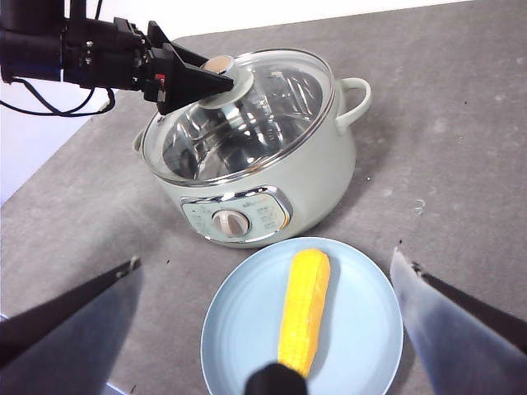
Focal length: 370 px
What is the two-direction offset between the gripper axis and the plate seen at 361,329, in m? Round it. Right by 0.09 m, down by 0.17 m
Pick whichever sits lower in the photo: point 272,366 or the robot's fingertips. Point 272,366
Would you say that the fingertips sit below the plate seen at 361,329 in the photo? No
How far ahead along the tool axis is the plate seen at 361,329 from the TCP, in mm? 168 mm
